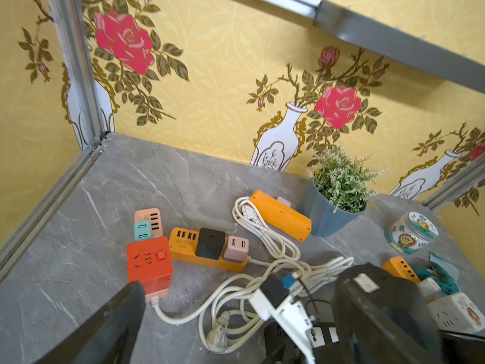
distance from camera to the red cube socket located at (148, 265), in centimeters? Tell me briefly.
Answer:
The depth of the red cube socket located at (148, 265) is 30 centimeters.
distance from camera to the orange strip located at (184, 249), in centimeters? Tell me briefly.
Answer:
The depth of the orange strip located at (184, 249) is 39 centimeters.
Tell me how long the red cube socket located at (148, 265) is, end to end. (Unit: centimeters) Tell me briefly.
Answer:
Taking its longest dimension, the red cube socket located at (148, 265) measures about 9 centimeters.
